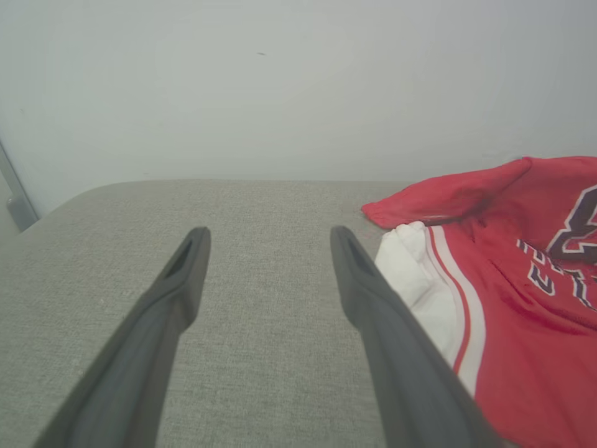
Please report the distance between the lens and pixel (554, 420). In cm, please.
Approx. 16.4 centimetres.
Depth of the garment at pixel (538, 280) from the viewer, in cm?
Approx. 24.0 centimetres.
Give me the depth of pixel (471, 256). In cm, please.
Approx. 26.2 centimetres.
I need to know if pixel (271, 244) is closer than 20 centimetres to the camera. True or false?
False.
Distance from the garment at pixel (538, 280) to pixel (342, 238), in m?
Approx. 0.227 metres.
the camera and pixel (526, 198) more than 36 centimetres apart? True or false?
False.
